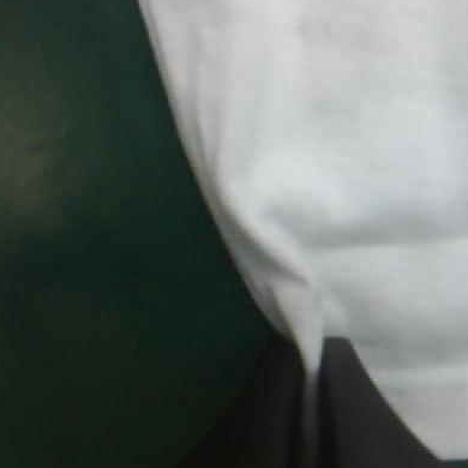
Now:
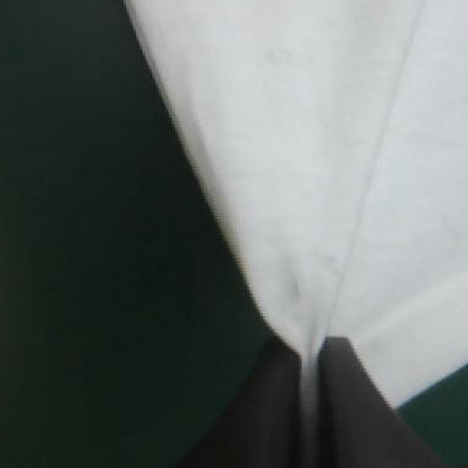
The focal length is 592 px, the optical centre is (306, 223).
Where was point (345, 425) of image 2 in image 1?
on the gripper
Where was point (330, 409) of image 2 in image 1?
on the gripper
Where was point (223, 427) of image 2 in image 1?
on the gripper
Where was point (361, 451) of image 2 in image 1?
on the gripper
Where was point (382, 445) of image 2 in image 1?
on the gripper
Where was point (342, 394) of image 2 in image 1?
on the gripper
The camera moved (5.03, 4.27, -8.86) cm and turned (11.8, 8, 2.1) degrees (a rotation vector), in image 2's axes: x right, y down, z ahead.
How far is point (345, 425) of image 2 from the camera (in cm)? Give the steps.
Same point in image 1: it moves with the camera, so can't triangulate
Estimated depth ~ 8.4 cm
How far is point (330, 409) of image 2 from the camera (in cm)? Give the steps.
Same point in image 1: it moves with the camera, so can't triangulate
Estimated depth ~ 8.9 cm
